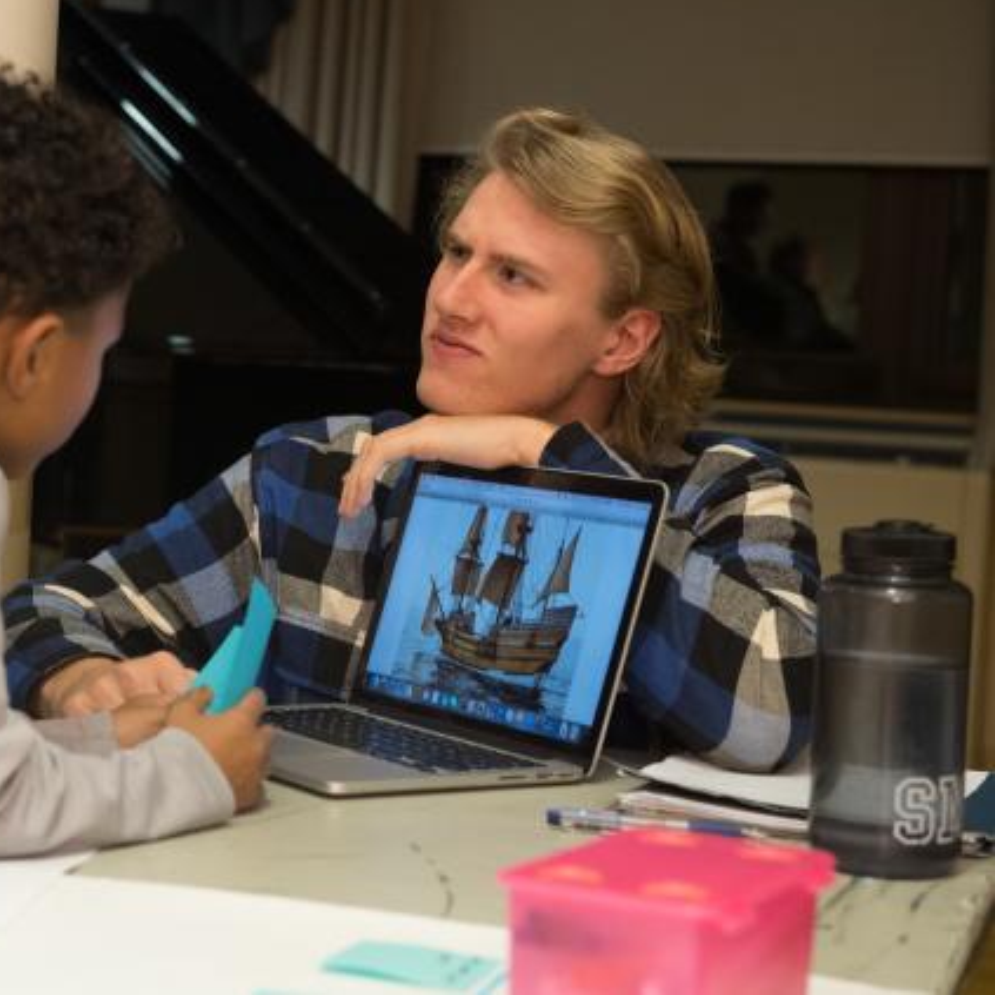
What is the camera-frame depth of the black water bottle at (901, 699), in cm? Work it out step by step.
Opposite edges: (899, 519), (883, 879)
Real size across the view ≈ 22.1 cm
Size in the image = √((899 - 883)² + (879 - 519)²) = 360 px
Focal length ≈ 3030 px
Depth = focal length · real size / size in the image = 3030 · 22.1 / 360 = 186.0 cm
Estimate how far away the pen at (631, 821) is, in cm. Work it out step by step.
Opposite edges: (546, 823), (749, 829)
Real size across the view ≈ 13.2 cm
Size in the image = √((749 - 546)² + (829 - 823)²) = 203 px
Depth = focal length · real size / size in the image = 3030 · 13.2 / 203 = 197.0 cm
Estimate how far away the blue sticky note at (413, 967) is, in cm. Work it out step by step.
Opposite edges: (329, 955), (503, 982)
Real size across the view ≈ 9.4 cm
Size in the image = √((503 - 329)² + (982 - 955)²) = 176 px
Depth = focal length · real size / size in the image = 3030 · 9.4 / 176 = 161.8 cm
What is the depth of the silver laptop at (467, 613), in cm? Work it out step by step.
Opposite edges: (267, 710), (612, 710)
Real size across the view ≈ 25.3 cm
Size in the image = 612 - 267 = 345 px
Depth = focal length · real size / size in the image = 3030 · 25.3 / 345 = 222.2 cm
